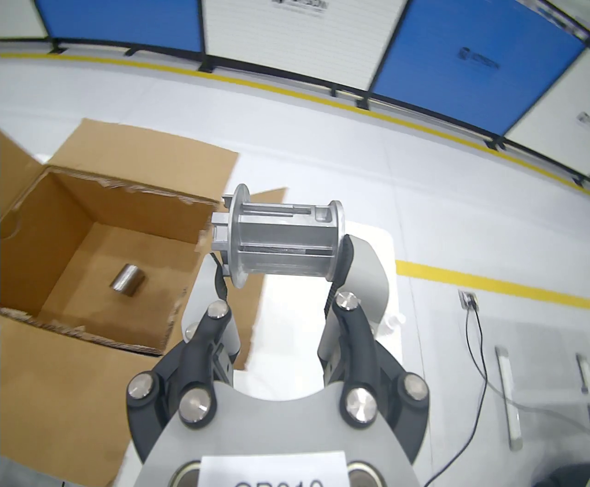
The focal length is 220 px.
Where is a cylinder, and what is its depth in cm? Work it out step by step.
Position in the image: (132, 276)
Opposite edges: (118, 273), (138, 287)
Apparent size = √((138 - 118)² + (287 - 273)²) = 24 px
True size ≈ 4.2 cm
Depth = focal length · true size / apparent size = 220 · 4.2 / 24 = 38.5 cm
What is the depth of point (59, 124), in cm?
134.6
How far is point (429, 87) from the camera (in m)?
1.895
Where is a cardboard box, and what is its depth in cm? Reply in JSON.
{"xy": [120, 195], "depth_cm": 37.4}
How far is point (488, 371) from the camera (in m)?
1.025
